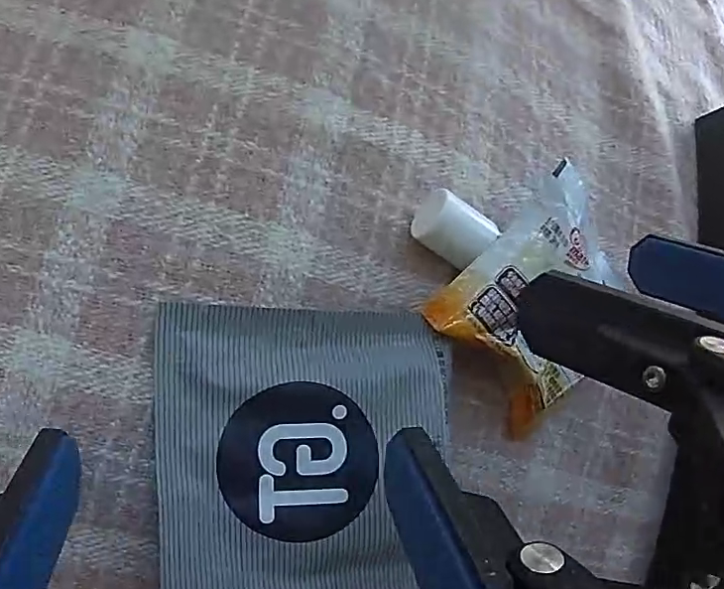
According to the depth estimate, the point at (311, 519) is 14 cm from the camera.
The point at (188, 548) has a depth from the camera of 13 cm.
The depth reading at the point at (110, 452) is 12 cm.
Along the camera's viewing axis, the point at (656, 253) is 17 cm out.
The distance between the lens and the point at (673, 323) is 10 cm.
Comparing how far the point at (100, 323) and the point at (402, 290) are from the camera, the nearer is the point at (100, 323).
